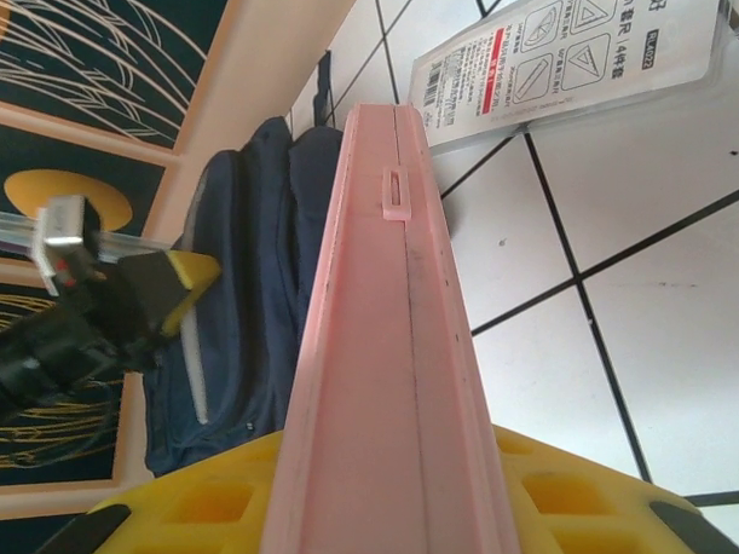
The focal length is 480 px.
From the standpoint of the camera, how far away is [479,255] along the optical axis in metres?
0.290

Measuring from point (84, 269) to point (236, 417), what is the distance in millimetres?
144

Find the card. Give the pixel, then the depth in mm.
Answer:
[556,55], 253 mm

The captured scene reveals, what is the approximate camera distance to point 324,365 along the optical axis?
7.7cm

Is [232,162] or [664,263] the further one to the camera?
[232,162]

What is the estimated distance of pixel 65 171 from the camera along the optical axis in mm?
723

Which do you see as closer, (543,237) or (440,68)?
(543,237)

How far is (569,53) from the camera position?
0.247 m

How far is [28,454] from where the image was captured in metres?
0.693

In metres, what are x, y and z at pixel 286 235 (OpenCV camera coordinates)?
(-0.057, -0.028, 0.327)

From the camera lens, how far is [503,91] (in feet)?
0.927

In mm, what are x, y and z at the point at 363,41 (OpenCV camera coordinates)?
(-6, -236, 477)

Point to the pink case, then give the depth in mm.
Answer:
[387,346], 81 mm

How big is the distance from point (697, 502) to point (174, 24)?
24.55 inches

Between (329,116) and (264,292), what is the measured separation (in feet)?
0.861

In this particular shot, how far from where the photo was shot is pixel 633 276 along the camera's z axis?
20.7 cm

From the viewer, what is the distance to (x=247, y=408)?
33.4cm

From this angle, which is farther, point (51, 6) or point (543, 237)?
point (51, 6)

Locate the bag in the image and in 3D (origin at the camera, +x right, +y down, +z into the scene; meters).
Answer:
(255,273), at (-0.082, -0.002, 0.348)
